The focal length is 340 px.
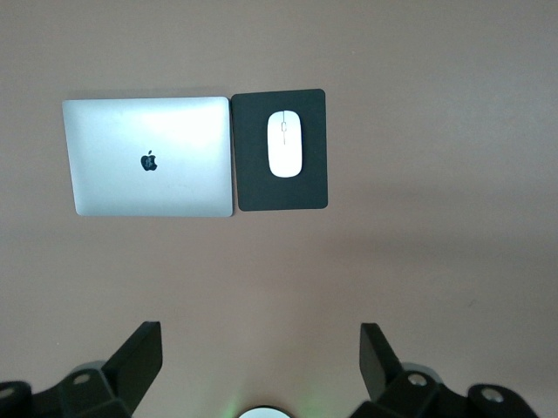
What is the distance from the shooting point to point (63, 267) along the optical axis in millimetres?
670

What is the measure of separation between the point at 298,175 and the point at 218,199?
0.500ft

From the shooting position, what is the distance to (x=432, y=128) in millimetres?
579

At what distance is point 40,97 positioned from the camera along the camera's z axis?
60.7cm

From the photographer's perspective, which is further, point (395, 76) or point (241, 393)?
point (241, 393)

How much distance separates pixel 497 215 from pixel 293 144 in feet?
1.270

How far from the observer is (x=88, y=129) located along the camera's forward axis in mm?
607

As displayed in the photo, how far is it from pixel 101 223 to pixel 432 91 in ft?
2.121

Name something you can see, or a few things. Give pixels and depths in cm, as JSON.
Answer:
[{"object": "mouse", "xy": [285, 148], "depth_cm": 58.4}]

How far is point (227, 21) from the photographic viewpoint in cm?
56.5

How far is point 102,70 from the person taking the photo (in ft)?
1.940

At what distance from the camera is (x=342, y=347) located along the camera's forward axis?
2.195ft

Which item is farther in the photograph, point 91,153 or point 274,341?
point 274,341

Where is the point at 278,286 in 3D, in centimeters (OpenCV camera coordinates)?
(-0.6, 14.1, 65.1)

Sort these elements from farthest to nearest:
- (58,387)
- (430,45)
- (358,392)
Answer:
1. (358,392)
2. (430,45)
3. (58,387)

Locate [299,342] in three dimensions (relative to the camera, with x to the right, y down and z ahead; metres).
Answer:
(0.035, 0.259, 0.672)

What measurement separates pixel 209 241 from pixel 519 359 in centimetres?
64.2

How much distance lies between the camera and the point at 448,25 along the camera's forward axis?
0.547 m
